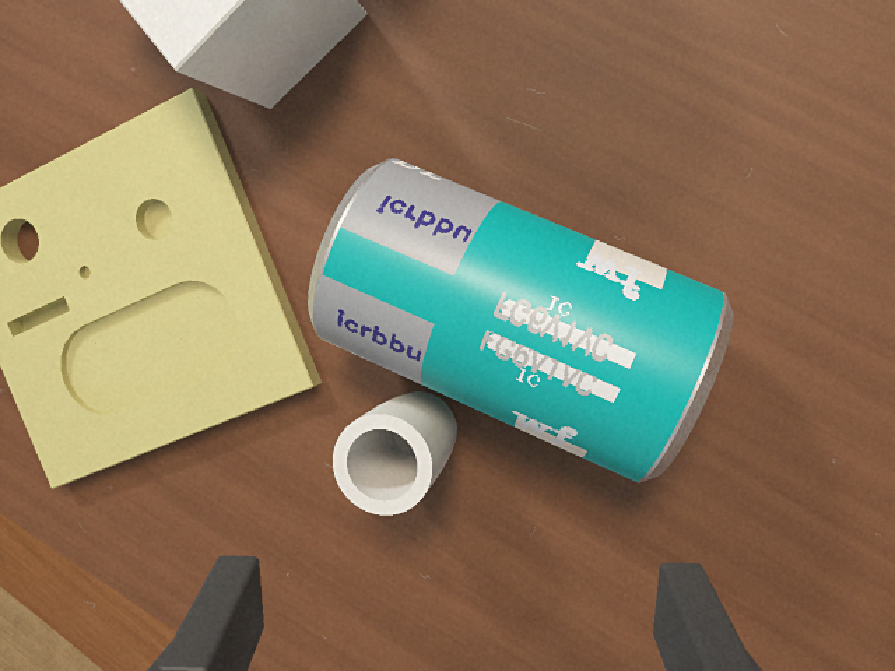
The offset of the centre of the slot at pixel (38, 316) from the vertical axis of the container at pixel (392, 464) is 6.6 inches.
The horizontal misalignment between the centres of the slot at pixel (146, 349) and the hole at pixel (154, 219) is 2.1 inches.
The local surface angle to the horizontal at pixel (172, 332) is 0 deg.
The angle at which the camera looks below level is 76 deg.
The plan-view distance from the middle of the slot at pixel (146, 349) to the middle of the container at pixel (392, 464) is 4.5 inches.
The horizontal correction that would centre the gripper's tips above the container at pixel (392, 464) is 2.3 inches.
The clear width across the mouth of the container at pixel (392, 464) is 0.9 inches.
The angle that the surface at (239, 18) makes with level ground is 90 deg.
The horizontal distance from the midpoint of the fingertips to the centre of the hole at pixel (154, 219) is 6.6 inches.
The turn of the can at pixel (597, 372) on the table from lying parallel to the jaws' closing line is 22 deg.
